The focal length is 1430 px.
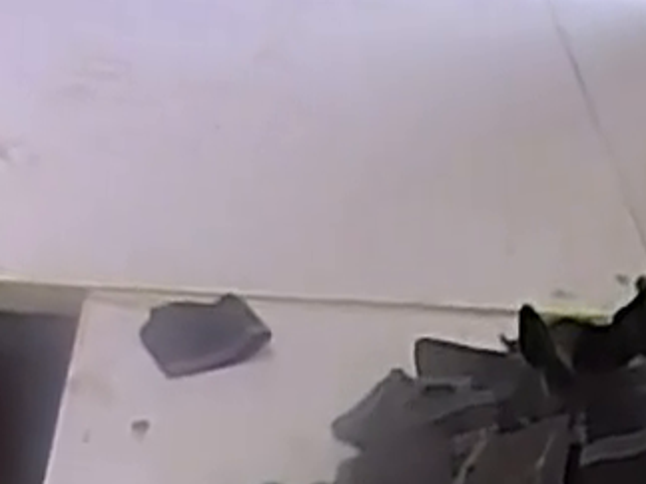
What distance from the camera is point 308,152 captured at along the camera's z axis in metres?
1.098

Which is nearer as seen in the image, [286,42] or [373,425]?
[373,425]

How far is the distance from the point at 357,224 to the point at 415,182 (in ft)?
0.228

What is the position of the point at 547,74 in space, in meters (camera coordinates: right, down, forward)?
(0.171, -0.128, 1.080)

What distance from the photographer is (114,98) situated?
1.056 metres

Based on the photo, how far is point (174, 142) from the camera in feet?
3.514

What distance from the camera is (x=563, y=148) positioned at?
1.111 meters

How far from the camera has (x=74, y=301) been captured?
2.375ft

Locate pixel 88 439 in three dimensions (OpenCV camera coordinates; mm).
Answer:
(-100, 84, 632)

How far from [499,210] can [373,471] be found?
56.9 centimetres

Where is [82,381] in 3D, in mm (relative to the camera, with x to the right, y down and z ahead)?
(-108, 62, 663)

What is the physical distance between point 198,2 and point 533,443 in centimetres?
57.4

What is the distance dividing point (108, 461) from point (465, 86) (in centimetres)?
55.7

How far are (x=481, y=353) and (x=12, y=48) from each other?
21.17 inches

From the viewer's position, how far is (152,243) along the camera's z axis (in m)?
1.127

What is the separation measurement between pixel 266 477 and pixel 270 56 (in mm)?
491

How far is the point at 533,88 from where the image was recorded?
110.3 cm

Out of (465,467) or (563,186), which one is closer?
(465,467)

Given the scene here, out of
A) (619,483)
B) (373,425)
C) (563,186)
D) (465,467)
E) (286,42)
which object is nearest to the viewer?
(619,483)

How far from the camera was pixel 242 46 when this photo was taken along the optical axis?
1033 mm

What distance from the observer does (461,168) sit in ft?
3.602

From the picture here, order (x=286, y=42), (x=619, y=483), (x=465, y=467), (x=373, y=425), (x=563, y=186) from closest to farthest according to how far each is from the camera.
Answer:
(x=619, y=483) < (x=465, y=467) < (x=373, y=425) < (x=286, y=42) < (x=563, y=186)
